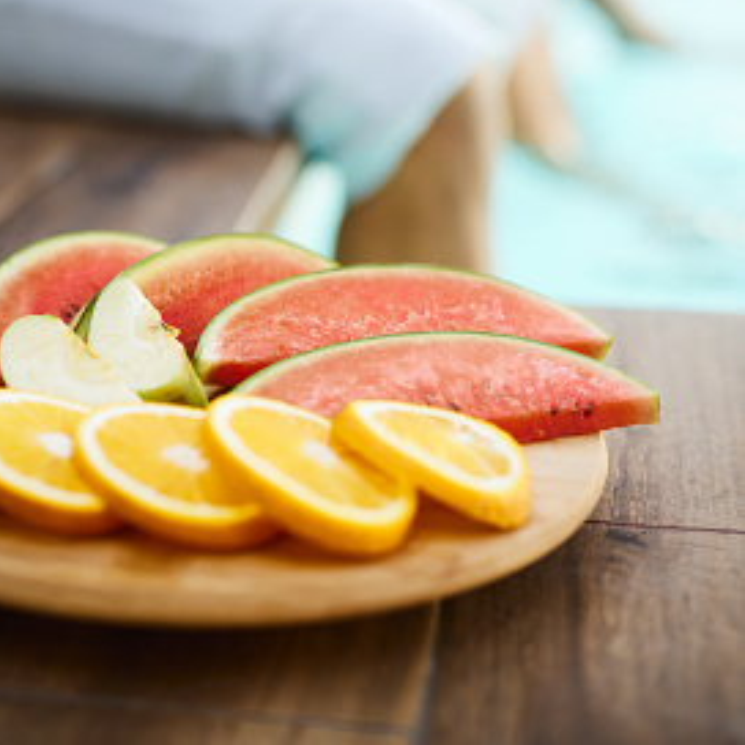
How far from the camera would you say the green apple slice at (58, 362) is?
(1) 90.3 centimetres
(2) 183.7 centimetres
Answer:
(1) 90.3 centimetres
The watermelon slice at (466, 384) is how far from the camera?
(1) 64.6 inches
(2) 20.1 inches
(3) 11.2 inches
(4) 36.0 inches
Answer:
(4) 36.0 inches
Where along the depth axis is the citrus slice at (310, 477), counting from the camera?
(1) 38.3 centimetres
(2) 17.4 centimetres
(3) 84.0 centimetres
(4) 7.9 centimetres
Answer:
(3) 84.0 centimetres
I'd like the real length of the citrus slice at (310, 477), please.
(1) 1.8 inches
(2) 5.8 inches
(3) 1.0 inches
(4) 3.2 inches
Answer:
(4) 3.2 inches
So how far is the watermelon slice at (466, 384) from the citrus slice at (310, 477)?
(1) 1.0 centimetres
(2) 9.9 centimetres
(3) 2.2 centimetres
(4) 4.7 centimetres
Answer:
(2) 9.9 centimetres
